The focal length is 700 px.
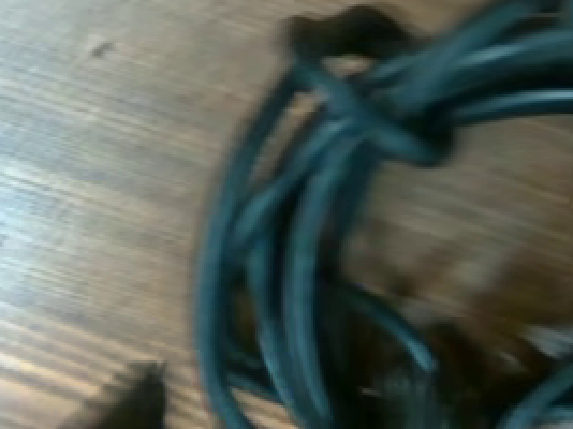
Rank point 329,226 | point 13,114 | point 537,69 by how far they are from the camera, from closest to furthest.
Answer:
point 537,69, point 329,226, point 13,114

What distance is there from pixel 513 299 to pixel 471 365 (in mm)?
21

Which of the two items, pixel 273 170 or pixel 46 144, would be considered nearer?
pixel 273 170

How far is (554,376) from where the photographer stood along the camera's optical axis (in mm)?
157

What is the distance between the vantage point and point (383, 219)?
0.17 m

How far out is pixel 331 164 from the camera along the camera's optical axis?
134mm

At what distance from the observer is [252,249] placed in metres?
0.14

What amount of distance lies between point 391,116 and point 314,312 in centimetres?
4.6

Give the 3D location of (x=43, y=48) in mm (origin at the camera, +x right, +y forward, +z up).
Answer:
(-56, 158, 38)

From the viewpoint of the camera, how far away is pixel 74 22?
155 mm

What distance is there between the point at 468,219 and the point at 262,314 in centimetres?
5.6

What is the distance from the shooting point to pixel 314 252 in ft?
0.47

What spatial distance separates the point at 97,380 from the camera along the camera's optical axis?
0.625ft

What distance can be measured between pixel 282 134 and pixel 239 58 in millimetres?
20

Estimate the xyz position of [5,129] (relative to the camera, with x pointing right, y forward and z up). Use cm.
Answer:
(-6.7, 16.6, 2.0)

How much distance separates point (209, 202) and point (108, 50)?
0.04 meters

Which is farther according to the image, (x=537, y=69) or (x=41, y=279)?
(x=41, y=279)

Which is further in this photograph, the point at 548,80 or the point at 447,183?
the point at 447,183

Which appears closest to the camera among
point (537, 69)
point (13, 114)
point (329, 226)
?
point (537, 69)

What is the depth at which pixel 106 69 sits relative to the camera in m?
0.16

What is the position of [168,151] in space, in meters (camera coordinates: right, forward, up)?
(-0.028, 0.166, 0.015)

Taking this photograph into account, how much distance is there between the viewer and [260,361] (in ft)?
0.52
